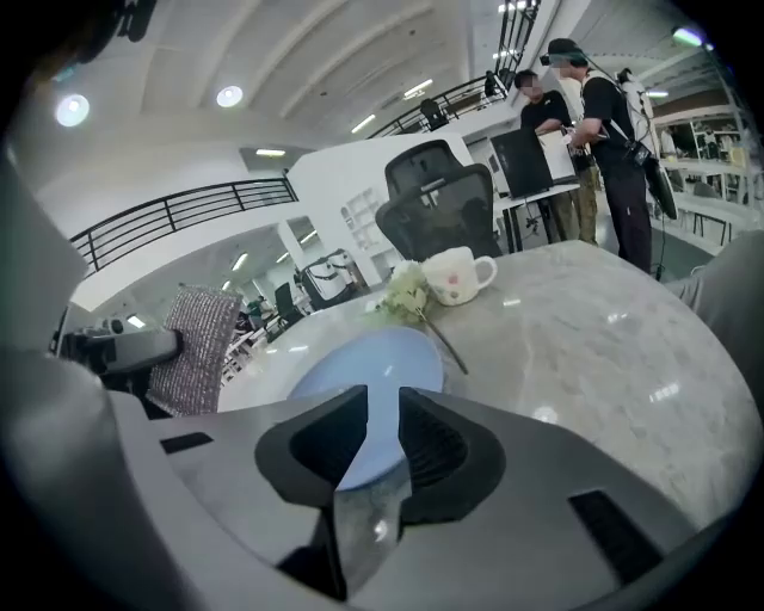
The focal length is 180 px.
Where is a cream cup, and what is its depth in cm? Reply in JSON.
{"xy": [460, 275], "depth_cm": 30.0}
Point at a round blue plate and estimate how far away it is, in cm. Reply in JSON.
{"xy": [357, 364], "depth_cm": 29.7}
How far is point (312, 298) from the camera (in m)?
3.528
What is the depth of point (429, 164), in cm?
57.8
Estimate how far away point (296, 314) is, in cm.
237.8
